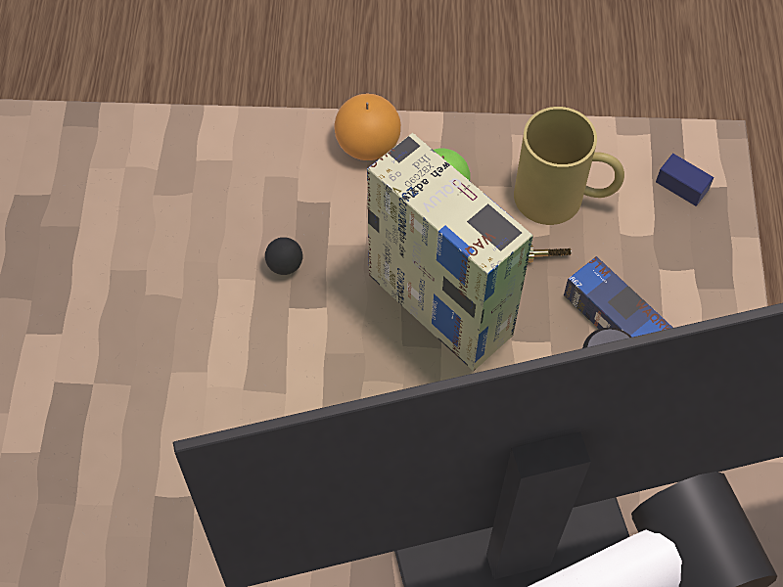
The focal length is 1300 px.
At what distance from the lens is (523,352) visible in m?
1.34

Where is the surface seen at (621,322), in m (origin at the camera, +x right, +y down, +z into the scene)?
(0.232, 0.029, 1.313)

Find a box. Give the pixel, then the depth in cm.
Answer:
(445, 250), 118.4 cm

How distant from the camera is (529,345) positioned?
134.1 cm

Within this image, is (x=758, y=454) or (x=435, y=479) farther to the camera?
(x=758, y=454)

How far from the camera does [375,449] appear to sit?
0.92 metres

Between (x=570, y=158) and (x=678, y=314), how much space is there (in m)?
0.21

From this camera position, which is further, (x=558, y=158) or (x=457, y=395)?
(x=558, y=158)

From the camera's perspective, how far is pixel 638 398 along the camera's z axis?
0.97 metres

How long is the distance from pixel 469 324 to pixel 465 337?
0.03 metres

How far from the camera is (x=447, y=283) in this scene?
122.9 cm

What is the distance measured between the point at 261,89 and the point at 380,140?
1.28m

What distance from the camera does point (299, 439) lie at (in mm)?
874

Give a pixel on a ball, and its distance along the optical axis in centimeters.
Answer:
(284, 255), 134.6 centimeters

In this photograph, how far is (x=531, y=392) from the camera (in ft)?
2.97

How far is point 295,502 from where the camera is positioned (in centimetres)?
97.8

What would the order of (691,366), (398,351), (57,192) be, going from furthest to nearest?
(57,192)
(398,351)
(691,366)

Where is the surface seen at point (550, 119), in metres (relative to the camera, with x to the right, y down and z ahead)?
(0.166, -0.182, 1.361)

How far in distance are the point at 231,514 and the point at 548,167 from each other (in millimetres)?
534
